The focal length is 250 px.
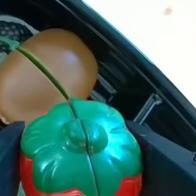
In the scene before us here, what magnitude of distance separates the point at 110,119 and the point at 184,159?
0.98 inches

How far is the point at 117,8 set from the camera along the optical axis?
191mm

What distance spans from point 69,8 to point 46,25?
0.085ft

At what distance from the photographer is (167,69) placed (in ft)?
0.67

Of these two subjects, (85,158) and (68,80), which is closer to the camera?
(85,158)

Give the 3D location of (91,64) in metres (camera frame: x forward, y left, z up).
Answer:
(0.149, 0.004, 0.019)

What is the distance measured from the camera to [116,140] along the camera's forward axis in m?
0.08

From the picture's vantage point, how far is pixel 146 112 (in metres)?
0.15

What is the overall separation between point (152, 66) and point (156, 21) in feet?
0.21

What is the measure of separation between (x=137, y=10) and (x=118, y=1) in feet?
0.05

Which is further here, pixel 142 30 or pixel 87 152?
pixel 142 30

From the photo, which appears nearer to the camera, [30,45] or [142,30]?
[30,45]

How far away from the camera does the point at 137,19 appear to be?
0.641 feet

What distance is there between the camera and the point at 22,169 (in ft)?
0.27

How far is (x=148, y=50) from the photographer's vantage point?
0.655ft

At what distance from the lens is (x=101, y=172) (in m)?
0.08

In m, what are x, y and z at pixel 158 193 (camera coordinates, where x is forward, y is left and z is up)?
(0.075, -0.016, -0.026)
